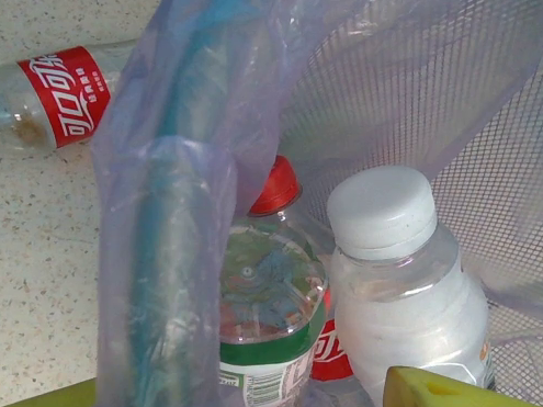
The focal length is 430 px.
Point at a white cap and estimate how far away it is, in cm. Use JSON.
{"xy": [382, 215], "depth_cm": 15.3}
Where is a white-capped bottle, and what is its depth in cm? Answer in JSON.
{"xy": [411, 309], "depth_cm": 16.3}
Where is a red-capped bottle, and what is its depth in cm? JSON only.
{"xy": [47, 100], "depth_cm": 27.8}
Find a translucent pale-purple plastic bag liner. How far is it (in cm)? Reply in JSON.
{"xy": [348, 67], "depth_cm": 16.6}
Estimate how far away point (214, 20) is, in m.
0.07
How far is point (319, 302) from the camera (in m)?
0.16
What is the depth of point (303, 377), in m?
0.17
